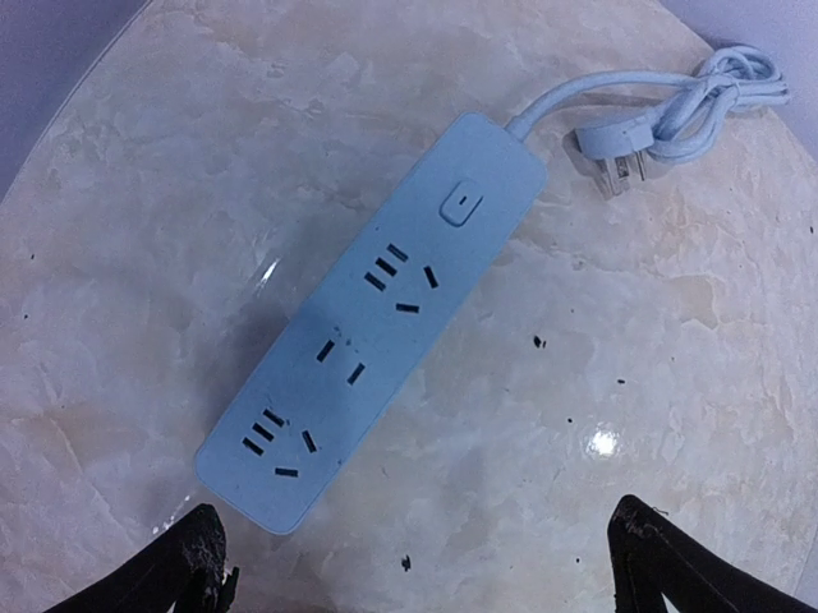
To aim the arm at the plug at (615, 141), jog it 4 in right and 3 in up.
The distance separating the power strip at (385, 303) from the fingertips is 3 in.
The plug at (615, 141) appears at a camera distance of 7 in.
